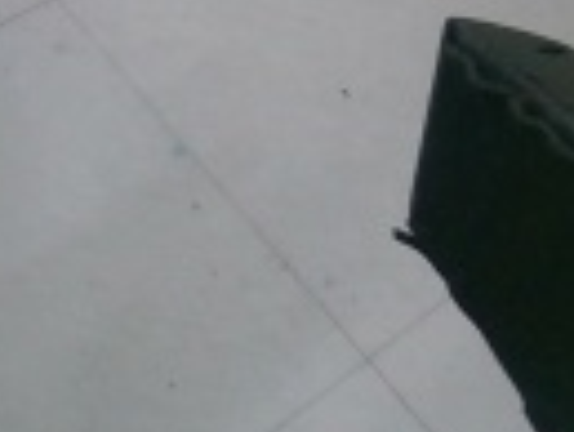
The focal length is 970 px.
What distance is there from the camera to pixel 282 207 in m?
0.18

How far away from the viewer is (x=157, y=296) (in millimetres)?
170

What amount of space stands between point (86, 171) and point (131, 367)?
0.04 m

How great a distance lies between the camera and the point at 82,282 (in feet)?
0.55

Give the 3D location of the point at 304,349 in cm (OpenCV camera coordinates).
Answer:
(0.2, 2.3, 17.2)

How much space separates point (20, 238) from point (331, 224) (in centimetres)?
5.7

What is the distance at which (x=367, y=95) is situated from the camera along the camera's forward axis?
0.652ft

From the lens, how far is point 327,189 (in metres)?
0.19

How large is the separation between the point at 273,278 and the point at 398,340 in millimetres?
23

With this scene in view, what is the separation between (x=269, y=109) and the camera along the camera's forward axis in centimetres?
19.2

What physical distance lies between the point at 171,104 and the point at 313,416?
6.4 centimetres

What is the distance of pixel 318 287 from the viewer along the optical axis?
178 mm

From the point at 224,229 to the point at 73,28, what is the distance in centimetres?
5.2

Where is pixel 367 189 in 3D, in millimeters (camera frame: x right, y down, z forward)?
(14, -5, 189)

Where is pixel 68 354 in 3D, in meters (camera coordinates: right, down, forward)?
(-0.037, 0.023, 0.161)

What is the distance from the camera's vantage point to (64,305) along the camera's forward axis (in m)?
0.16

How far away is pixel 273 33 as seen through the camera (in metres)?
0.20

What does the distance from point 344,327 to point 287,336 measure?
0.01 m
